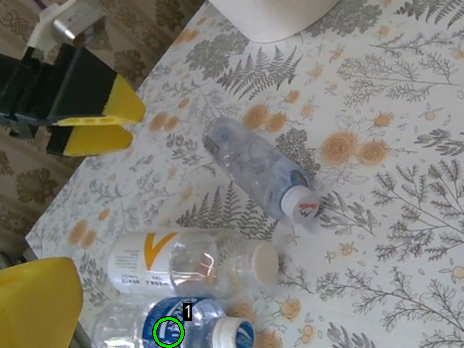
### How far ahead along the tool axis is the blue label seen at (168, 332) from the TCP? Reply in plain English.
For the fingertips to be even with the blue label seen at (168, 332), the arm must advance 16.6 cm.

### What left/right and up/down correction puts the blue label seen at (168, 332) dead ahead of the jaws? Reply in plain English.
Centering the claw on the blue label seen at (168, 332) means moving it 9.5 cm left and 23.3 cm down.

